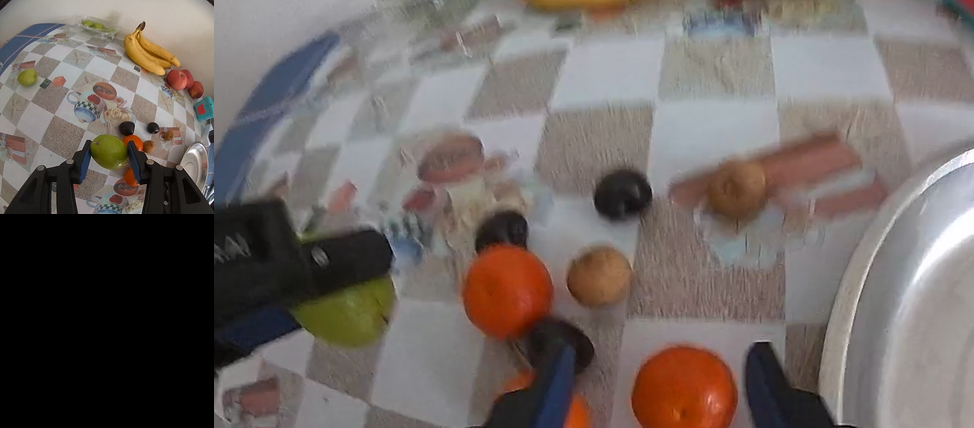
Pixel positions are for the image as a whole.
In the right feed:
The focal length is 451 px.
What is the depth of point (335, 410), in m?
0.191
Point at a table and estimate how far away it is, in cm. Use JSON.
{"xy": [716, 63], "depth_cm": 25.0}
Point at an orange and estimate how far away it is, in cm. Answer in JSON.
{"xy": [684, 396], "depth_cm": 13.9}
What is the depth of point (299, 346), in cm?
21.7
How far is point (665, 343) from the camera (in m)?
0.179
